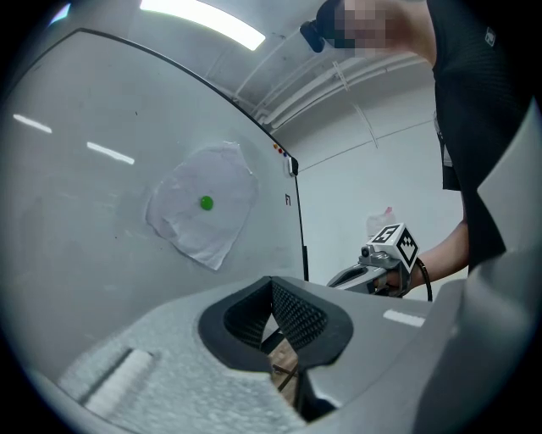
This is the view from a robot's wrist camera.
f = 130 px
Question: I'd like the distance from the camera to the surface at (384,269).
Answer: Seen from the camera, the surface at (384,269) lies at a depth of 15.5 centimeters.

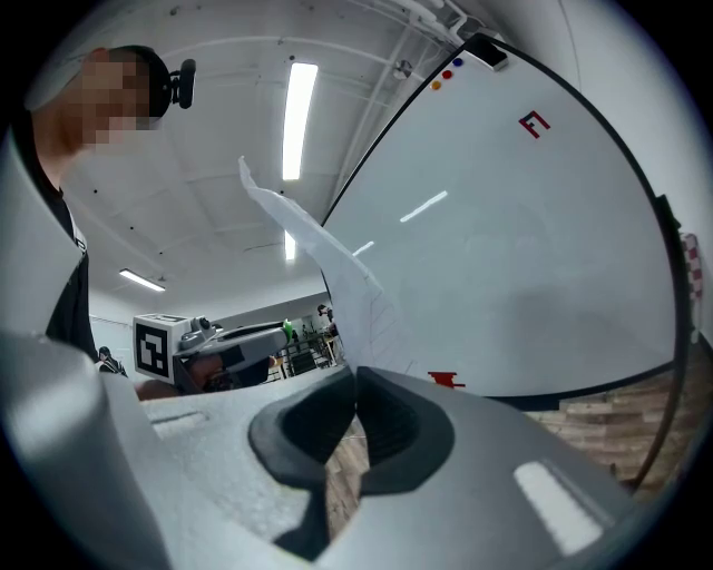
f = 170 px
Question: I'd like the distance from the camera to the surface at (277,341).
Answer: Seen from the camera, the surface at (277,341) lies at a depth of 18.0 centimeters.

